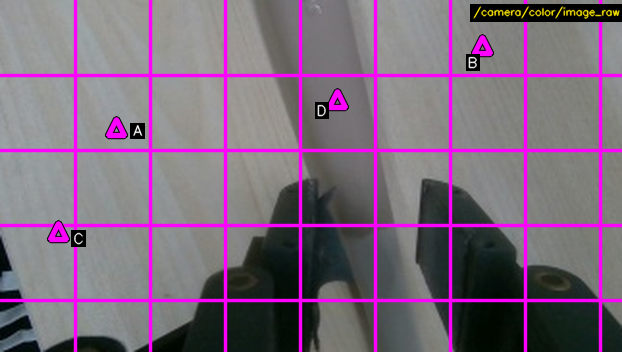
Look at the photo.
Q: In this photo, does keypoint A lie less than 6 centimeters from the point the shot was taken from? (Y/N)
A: N.
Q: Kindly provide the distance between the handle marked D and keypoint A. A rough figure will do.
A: Keypoint A lies at a distance from the handle marked D of about 7 centimeters.
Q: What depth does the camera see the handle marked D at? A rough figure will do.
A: The estimated depth of the handle marked D from the camera is 13 centimeters.
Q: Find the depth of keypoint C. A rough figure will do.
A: From the lens, keypoint C is about 13 centimeters away.
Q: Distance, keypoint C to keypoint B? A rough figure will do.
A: The Euclidean distance from keypoint C to keypoint B measures 14 centimeters.
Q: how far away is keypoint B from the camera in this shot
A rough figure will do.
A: The range from the camera to keypoint B is 13 centimeters.
